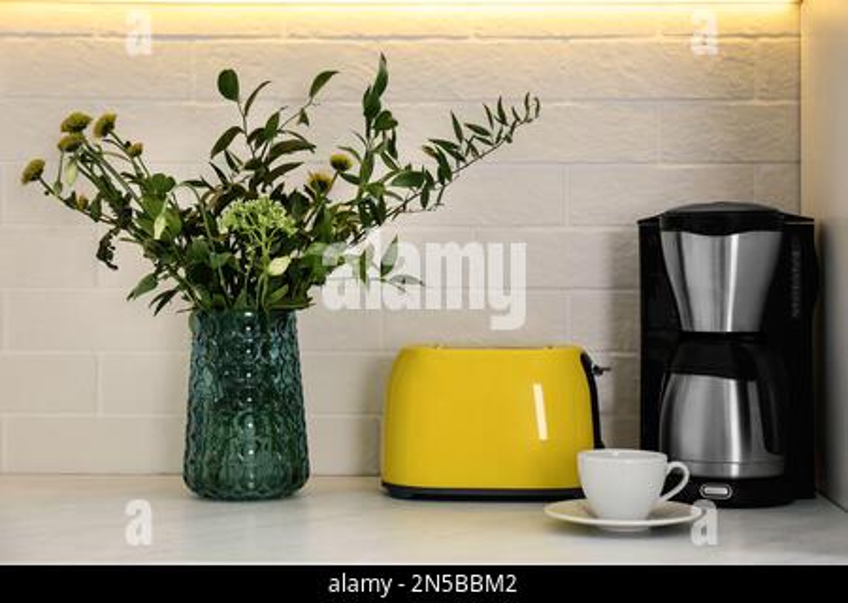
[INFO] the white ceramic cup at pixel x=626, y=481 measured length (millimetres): 112
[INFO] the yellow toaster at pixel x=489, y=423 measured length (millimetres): 247
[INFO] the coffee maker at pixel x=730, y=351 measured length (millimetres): 338
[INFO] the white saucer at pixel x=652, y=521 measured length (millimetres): 162
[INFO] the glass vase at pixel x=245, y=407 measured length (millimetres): 212
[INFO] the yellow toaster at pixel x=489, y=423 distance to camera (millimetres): 2472
